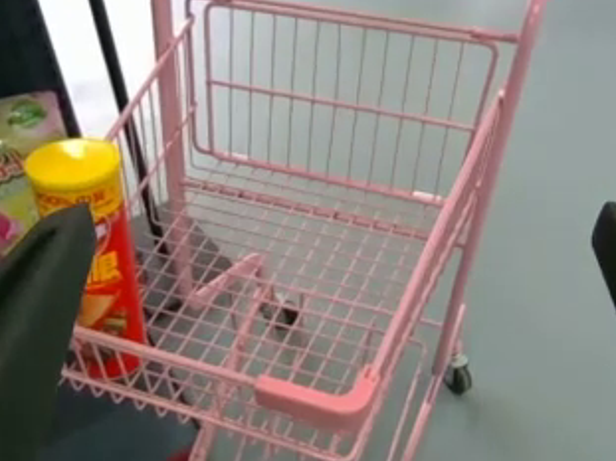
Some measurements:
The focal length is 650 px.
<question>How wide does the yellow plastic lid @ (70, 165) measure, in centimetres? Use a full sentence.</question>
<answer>The true width of the yellow plastic lid @ (70, 165) is 7 centimetres.</answer>
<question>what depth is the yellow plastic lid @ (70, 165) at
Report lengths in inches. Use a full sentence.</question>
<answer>Along the camera's viewing axis, the yellow plastic lid @ (70, 165) is 18 inches out.</answer>
